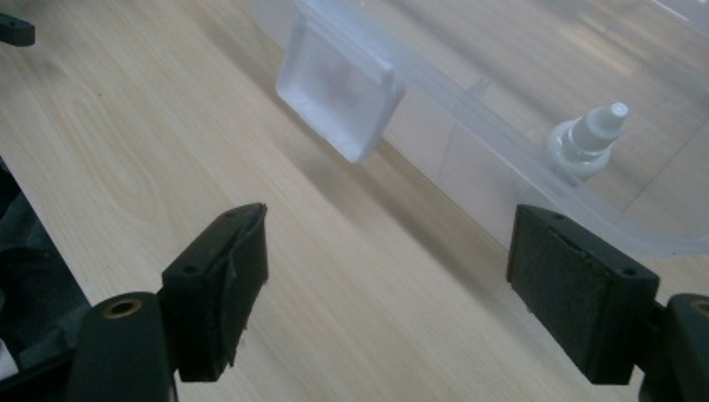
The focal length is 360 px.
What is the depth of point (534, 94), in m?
0.249
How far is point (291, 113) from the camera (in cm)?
26.1
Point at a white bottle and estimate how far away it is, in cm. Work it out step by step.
Pixel: (582, 138)
Endpoints: (563, 122), (611, 146)
Size in pixels = √((611 - 563)² + (146 - 122)²) = 54 px
Physical size ≈ 2.5 cm
Distance = focal length × physical size / size in pixels = 360 × 2.5 / 54 = 16.7 cm
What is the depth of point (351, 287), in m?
0.221
